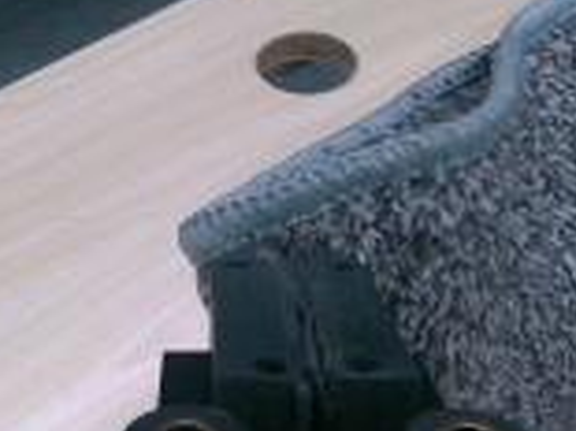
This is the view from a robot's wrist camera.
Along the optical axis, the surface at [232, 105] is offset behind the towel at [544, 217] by 0.260m.
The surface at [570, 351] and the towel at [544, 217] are 0.024m apart.
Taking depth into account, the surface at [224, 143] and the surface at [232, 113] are 0.020m apart.
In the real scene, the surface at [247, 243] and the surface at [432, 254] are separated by 0.026m, point to point.
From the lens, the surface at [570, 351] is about 0.135m away.
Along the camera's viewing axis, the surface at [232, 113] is 0.382m out.
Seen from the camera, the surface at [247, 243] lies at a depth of 0.112m.
